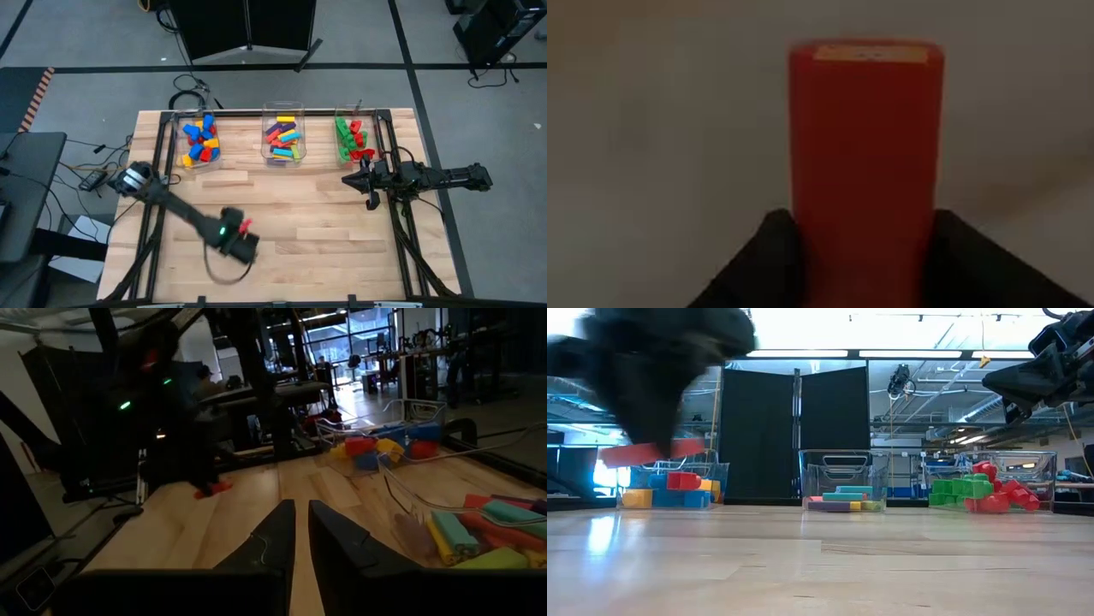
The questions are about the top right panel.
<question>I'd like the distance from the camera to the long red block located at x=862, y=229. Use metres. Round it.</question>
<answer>Approx. 0.10 metres.</answer>
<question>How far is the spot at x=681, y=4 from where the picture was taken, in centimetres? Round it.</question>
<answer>Approx. 17 centimetres.</answer>
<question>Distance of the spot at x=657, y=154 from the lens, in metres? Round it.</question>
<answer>Approx. 0.17 metres.</answer>
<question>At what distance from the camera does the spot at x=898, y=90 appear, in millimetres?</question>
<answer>Approx. 87 millimetres.</answer>
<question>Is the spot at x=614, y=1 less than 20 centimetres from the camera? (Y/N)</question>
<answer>Y.</answer>
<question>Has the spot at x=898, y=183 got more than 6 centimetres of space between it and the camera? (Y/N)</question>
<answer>Y.</answer>
